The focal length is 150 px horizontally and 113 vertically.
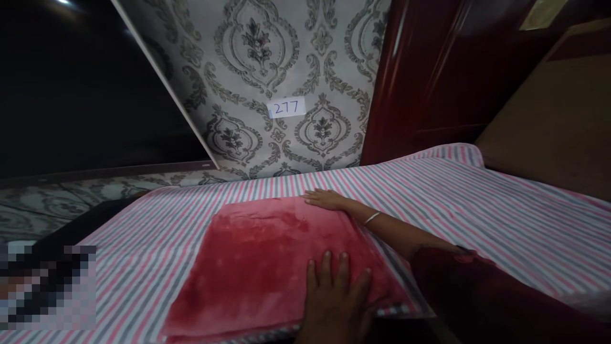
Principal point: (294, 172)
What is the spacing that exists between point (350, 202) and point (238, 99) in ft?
1.745

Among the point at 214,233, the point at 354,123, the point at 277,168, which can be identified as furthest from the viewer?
the point at 277,168

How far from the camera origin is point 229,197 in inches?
22.93

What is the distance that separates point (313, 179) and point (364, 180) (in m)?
0.196

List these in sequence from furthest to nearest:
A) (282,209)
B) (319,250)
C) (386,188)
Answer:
(386,188) > (282,209) > (319,250)

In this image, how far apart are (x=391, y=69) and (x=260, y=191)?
66.7 cm

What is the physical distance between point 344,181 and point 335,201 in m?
0.209

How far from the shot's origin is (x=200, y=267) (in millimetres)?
295

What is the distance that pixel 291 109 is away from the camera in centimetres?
53.2

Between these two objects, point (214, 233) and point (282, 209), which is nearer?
point (214, 233)

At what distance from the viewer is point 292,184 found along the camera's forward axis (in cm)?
61.9

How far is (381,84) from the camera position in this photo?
489 millimetres

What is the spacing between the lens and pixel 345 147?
669 millimetres

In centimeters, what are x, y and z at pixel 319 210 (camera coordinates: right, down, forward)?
(6.9, 13.6, 41.8)

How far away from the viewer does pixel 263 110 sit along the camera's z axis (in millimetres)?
524

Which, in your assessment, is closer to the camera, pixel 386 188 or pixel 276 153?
pixel 386 188

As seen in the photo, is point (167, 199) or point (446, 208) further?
point (167, 199)

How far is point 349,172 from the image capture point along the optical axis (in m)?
0.656

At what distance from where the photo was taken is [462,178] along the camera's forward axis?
1.840 ft

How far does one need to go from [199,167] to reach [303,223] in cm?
55.4

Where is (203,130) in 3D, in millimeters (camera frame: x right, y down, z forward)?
(-329, -196, 554)

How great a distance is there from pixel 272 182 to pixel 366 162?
44.3 cm

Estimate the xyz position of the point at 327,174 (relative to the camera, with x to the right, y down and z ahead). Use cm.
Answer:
(14.1, 1.4, 65.4)
